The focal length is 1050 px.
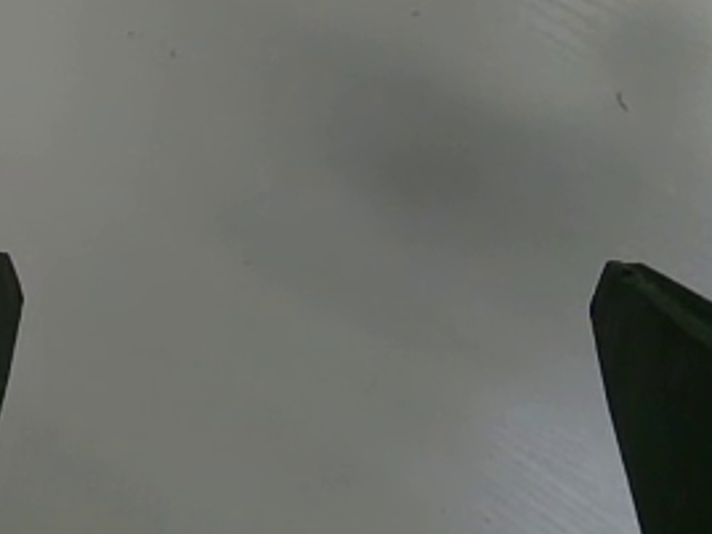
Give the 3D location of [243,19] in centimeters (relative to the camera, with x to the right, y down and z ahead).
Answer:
(-4.0, -8.8, 36.6)

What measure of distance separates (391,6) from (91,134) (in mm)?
126

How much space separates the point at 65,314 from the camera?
0.413m

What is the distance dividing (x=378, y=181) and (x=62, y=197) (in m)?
0.127

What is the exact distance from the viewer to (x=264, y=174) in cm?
37.6

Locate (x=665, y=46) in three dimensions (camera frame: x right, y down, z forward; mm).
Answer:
(98, -70, 329)

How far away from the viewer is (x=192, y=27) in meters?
0.371

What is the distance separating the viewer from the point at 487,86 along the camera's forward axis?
348 mm

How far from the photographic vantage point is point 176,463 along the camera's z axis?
41.3 cm

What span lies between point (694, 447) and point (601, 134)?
0.781 ft

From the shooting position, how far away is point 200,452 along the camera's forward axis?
0.409m

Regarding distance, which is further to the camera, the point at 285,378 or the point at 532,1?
the point at 285,378

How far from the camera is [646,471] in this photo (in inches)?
5.23

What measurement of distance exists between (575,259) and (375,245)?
0.068m

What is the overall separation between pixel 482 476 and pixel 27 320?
7.34 inches

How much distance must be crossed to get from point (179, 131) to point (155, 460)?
0.426 feet

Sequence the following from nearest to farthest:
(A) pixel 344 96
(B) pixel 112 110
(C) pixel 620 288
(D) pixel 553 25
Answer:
(C) pixel 620 288, (D) pixel 553 25, (A) pixel 344 96, (B) pixel 112 110

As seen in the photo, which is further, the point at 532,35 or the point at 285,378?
the point at 285,378

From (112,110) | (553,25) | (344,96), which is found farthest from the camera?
(112,110)

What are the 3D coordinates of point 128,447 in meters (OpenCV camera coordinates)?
(-0.089, 0.070, 0.418)

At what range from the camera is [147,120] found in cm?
38.5

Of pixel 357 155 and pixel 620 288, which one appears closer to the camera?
pixel 620 288

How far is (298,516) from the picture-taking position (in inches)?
15.88
